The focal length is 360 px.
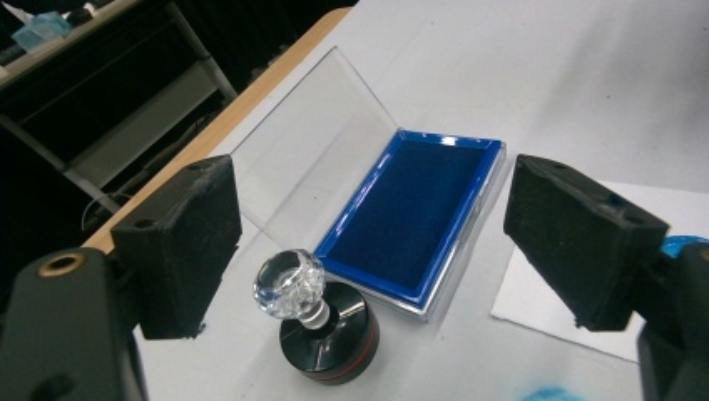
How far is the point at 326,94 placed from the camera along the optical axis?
27.1cm

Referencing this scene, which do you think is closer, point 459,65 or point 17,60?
point 459,65

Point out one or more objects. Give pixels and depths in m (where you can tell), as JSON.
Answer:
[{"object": "clear crystal knob", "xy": [288, 281]}, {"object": "stamp", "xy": [323, 329], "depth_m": 0.192}]

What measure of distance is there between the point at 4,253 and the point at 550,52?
69.01 inches

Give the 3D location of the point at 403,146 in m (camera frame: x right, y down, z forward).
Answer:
(0.038, -0.043, 0.284)

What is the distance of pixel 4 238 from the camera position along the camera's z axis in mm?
1278

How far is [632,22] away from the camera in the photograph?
310mm

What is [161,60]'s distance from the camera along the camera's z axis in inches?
60.62

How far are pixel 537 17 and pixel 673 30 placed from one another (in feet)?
0.38

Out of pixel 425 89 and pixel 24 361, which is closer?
pixel 24 361

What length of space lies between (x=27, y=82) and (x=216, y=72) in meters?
0.69

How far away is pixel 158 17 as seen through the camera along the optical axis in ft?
4.87

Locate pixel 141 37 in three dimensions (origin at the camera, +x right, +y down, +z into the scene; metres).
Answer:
(-0.868, -0.665, 1.462)

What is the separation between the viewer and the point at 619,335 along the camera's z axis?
16.7 cm

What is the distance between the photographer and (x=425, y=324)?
0.663 ft

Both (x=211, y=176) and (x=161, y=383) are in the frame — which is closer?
(x=211, y=176)

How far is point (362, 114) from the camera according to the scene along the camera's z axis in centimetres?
31.0

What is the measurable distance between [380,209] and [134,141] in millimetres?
1623
